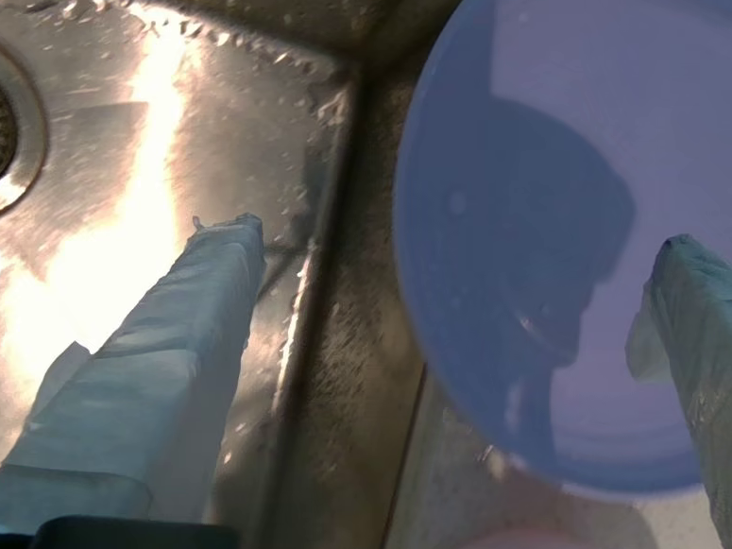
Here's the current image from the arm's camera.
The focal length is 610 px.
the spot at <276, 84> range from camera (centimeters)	39.1
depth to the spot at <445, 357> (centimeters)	19.3
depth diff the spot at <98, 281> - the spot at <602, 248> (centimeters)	15.4
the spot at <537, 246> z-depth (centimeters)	21.2
